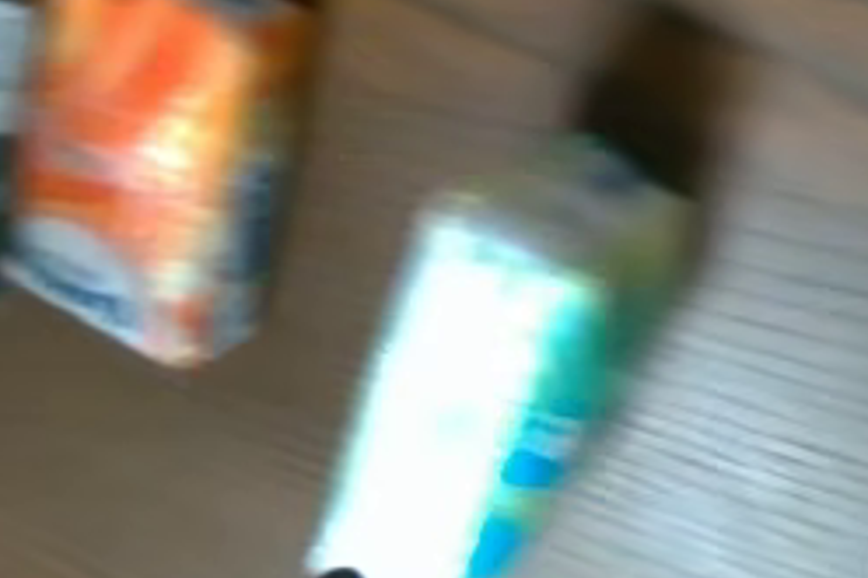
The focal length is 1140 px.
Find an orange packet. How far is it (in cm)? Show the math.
Pixel: (159, 124)
Edges: (20, 141), (286, 153)
Apparent size = sqrt((286 - 20)**2 + (153 - 141)**2) = 266 px
Actual size ~ 4.8 cm
Distance = focal length * actual size / apparent size = 1140 * 4.8 / 266 = 20.6 cm
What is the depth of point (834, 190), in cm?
19.5
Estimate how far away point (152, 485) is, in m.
0.269
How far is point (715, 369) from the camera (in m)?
0.211
